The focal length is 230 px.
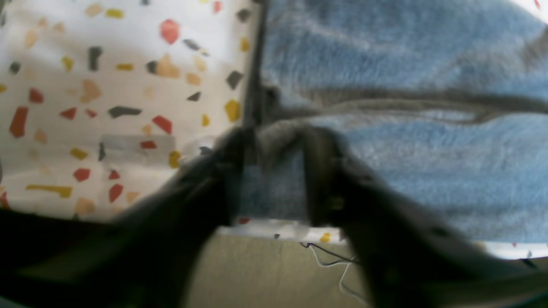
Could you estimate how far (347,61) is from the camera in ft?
0.48

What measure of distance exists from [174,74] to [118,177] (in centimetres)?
8.1

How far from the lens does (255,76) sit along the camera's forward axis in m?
0.15

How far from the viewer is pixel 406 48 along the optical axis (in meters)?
0.15

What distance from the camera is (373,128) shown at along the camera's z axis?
0.15m

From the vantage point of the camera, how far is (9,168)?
14.9cm

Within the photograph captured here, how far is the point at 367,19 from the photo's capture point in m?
0.14

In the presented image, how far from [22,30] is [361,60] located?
203 millimetres

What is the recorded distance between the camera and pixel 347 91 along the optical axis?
0.15m

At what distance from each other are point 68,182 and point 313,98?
173mm

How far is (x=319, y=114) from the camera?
151mm

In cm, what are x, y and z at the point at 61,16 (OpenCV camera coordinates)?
(-12.8, -8.3, 13.4)

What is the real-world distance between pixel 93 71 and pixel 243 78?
0.308ft

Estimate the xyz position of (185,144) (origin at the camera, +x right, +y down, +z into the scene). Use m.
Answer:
(-0.066, -0.009, 0.165)

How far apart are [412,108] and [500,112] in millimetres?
63

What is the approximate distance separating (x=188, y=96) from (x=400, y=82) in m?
0.14

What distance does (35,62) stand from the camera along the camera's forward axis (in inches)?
5.42

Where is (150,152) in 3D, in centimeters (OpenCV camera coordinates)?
(-9.0, -0.3, 16.4)
